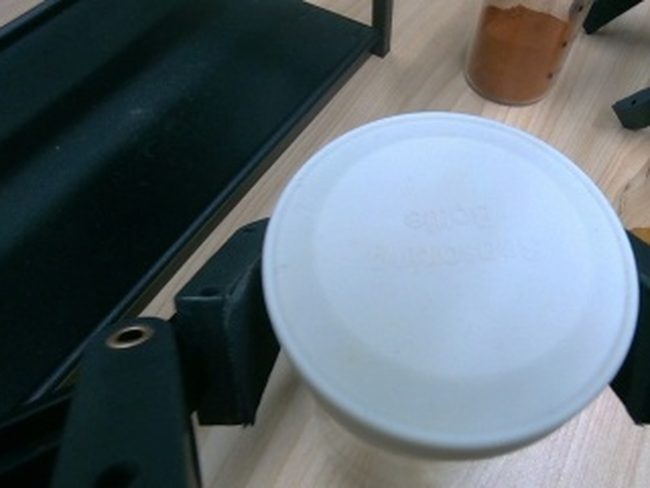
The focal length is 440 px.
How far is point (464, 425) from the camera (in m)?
0.07
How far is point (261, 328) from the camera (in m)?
0.09
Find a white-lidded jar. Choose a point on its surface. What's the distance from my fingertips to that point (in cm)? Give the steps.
Where the fingertips would meet: pixel (431, 252), depth ≈ 11.2 cm
White-lidded jar: pixel (449, 275), depth ≈ 8.0 cm
Forward = object depth - fingertip depth = 8.0 - 11.2 = -3.2 cm
Right of the fingertips ≈ 0.1 cm
Down from the fingertips ≈ 0.4 cm
Straight-line distance = √(forward² + right² + down²) = √((-3.2)² + 0.1² + 0.4²) = 3.2 cm
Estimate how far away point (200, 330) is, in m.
0.07
